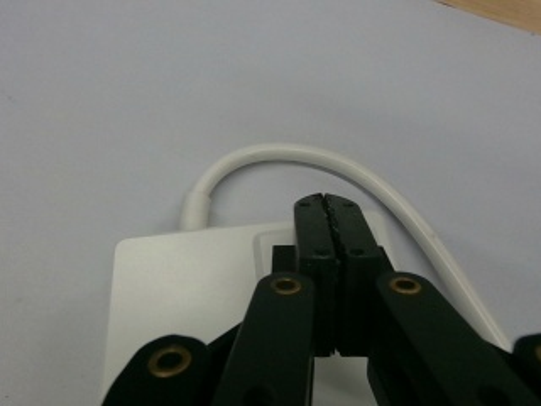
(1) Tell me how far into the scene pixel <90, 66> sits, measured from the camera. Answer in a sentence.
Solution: Its depth is about 18.8cm.
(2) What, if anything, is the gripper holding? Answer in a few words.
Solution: Nothing that can be seen
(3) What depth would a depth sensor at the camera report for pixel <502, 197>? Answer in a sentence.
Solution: I'd say 15.1cm.
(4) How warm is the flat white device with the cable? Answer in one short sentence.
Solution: I can't tell its temperature from a photo.
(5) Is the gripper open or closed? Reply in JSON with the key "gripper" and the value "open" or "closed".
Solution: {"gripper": "closed"}
